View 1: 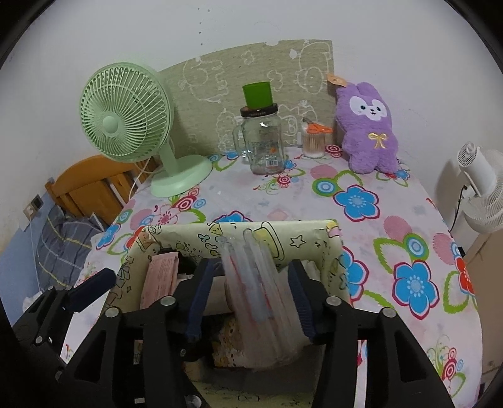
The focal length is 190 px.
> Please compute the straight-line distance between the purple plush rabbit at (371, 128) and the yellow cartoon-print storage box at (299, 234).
Approx. 31 cm.
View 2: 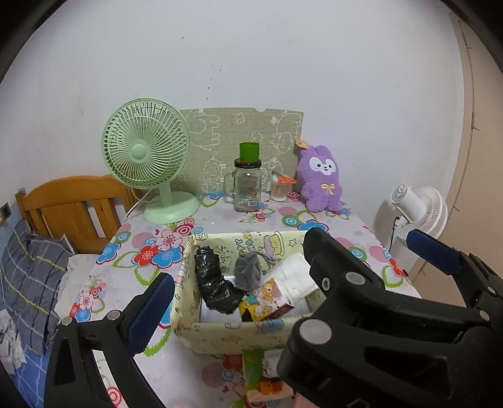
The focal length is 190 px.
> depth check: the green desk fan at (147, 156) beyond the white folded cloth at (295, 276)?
Yes.
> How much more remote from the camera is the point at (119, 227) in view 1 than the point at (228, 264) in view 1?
Approx. 23 cm.
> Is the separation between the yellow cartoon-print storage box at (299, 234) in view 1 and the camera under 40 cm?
Yes.
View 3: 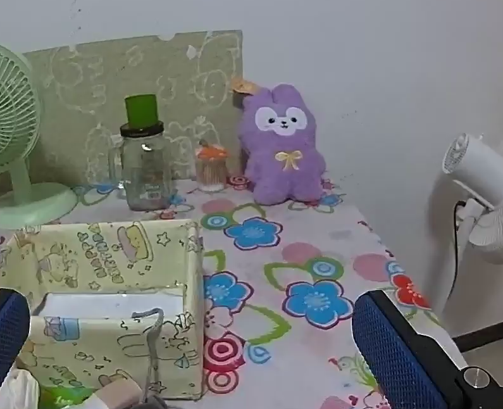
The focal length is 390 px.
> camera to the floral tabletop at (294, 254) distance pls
Approx. 51 cm.
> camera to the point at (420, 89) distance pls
Approx. 76 cm.
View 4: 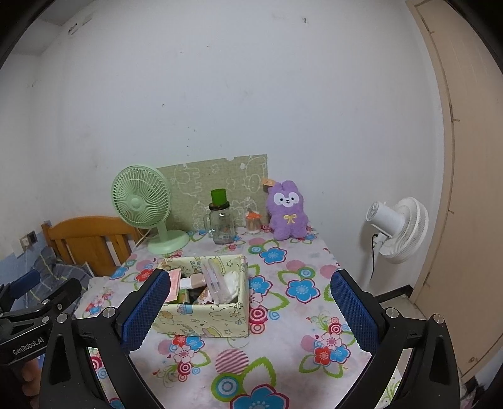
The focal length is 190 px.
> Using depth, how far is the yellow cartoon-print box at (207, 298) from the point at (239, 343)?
Approx. 10 cm.
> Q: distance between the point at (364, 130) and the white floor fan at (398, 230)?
Approx. 44 cm.
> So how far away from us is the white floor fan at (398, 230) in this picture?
Approx. 61 cm.
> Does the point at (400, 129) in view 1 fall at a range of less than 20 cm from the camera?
No.
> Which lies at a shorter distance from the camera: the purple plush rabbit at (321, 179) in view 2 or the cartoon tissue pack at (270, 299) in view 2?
The cartoon tissue pack.
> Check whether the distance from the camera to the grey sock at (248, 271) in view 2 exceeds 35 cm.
No.
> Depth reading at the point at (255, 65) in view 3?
Approx. 70 cm.
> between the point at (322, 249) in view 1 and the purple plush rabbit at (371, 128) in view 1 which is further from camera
The purple plush rabbit at (371, 128) in view 1.
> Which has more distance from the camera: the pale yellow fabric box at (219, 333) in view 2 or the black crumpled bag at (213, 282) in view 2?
The black crumpled bag.
